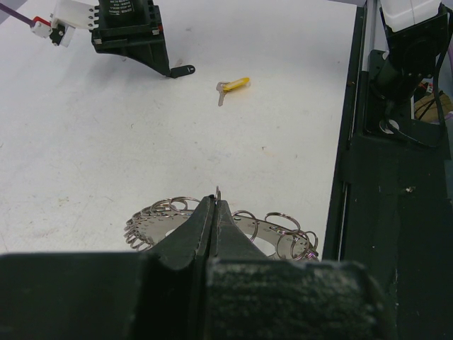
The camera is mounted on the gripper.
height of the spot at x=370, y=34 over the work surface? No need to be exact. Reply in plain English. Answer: Its height is 0 cm.
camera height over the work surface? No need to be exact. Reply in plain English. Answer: The camera is at 35 cm.
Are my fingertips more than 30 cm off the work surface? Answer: No.
